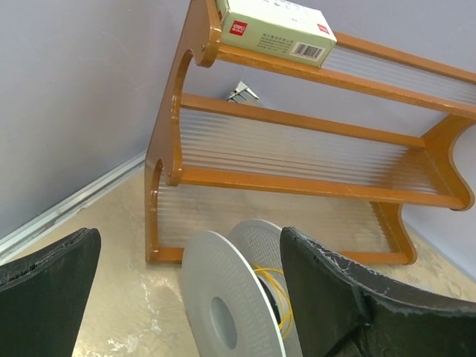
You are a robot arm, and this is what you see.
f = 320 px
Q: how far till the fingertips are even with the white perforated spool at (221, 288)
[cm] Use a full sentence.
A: The along-axis distance from the fingertips to the white perforated spool at (221, 288) works out to 5.7 cm.
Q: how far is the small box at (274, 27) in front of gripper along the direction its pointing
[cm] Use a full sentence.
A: Along where the gripper points, the separation between its tips and the small box at (274, 27) is 20.7 cm.
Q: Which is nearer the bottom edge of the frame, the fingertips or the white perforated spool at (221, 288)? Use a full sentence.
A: The white perforated spool at (221, 288) is nearer the bottom of the frame than the fingertips.
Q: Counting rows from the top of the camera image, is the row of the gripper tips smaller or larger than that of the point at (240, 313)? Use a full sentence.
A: The row number is smaller for the gripper tips.
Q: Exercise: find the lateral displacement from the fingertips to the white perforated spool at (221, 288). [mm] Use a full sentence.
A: The TCP must translate sideways to align with the white perforated spool at (221, 288), by 24 mm to the right.
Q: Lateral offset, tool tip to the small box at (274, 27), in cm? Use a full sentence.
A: Measured left/right from the fingertips, the small box at (274, 27) sits 6.8 cm to the right.
